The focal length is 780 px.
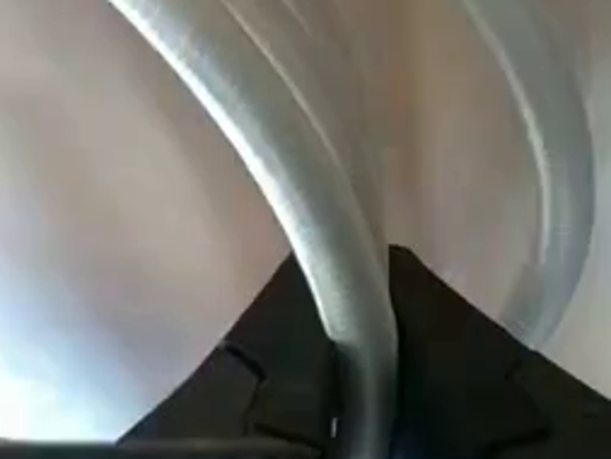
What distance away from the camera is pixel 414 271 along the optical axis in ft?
0.325

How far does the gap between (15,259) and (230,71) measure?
8.9cm

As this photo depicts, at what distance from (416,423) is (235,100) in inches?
1.39

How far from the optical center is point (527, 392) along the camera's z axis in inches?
2.70

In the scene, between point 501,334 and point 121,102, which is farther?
point 121,102

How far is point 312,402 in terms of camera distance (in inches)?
2.60

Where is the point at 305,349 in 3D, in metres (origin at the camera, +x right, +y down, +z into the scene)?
(0.000, 0.011, 0.076)

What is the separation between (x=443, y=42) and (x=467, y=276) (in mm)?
39

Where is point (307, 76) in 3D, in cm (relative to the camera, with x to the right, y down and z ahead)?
(0.0, -1.7, 8.7)

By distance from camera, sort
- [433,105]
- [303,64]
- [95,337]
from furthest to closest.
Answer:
[95,337], [433,105], [303,64]

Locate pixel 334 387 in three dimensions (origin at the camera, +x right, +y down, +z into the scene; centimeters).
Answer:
(0.3, 1.6, 8.0)

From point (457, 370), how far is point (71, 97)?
77 mm

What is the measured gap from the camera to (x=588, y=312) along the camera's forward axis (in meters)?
0.122

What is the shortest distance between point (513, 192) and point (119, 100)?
60 millimetres

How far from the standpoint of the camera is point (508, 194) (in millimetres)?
114

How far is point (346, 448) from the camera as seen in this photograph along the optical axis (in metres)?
0.086

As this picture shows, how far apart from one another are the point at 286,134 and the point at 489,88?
1.61 inches

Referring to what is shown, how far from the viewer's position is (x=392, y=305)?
0.087 meters

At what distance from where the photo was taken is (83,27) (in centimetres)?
11.2

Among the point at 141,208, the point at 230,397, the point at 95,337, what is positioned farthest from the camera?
the point at 95,337

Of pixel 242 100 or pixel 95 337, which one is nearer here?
pixel 242 100

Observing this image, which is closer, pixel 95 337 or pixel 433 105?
pixel 433 105

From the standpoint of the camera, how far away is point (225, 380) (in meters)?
0.069
